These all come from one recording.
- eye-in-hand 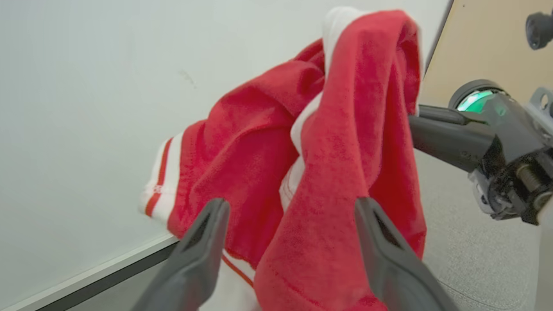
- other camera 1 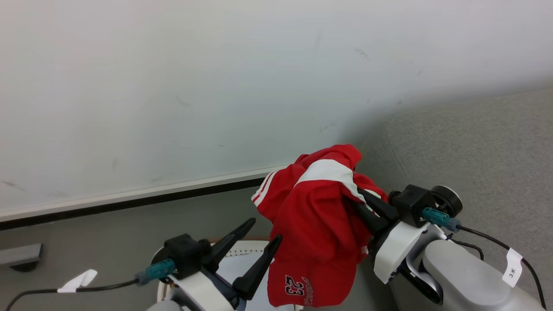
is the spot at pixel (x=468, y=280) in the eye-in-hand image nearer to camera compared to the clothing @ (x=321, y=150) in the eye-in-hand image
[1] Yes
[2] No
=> 2
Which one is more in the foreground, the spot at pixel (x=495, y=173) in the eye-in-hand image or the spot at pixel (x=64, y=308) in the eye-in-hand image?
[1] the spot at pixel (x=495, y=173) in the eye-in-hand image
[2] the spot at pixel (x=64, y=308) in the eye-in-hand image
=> 1
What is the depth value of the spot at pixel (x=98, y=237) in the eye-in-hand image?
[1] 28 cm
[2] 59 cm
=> 2
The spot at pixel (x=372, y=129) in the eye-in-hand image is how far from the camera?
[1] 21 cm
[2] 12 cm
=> 2
